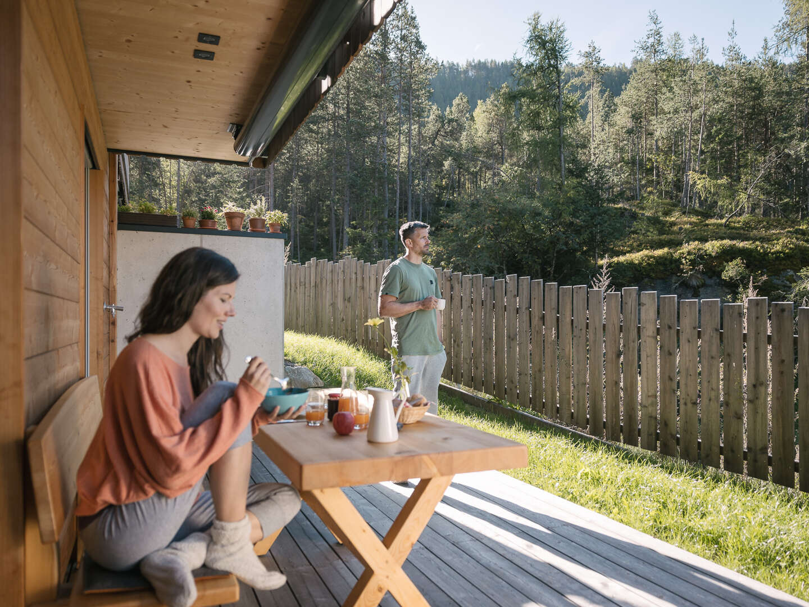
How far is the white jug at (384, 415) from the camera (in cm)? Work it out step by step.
Endpoints: (382, 388), (382, 443)
Real size ~ 20.4 cm
Size in pixels = 443 - 388 = 55 px
Focal length ~ 590 px
Distance = focal length * real size / size in pixels = 590 * 20.4 / 55 = 218.8 cm
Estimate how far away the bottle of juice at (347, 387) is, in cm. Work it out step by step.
Endpoints: (349, 366), (347, 411)
Real size ~ 19.9 cm
Size in pixels = sqrt((349 - 347)**2 + (411 - 366)**2) = 45 px
Distance = focal length * real size / size in pixels = 590 * 19.9 / 45 = 260.9 cm
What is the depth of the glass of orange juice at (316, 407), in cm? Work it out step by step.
Endpoints: (316, 389), (314, 426)
Real size ~ 15.6 cm
Size in pixels = sqrt((316 - 314)**2 + (426 - 389)**2) = 37 px
Distance = focal length * real size / size in pixels = 590 * 15.6 / 37 = 248.8 cm
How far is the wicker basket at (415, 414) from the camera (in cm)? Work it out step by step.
Endpoints: (398, 421), (430, 406)
Real size ~ 14.6 cm
Size in pixels = sqrt((430 - 398)**2 + (421 - 406)**2) = 35 px
Distance = focal length * real size / size in pixels = 590 * 14.6 / 35 = 246.1 cm
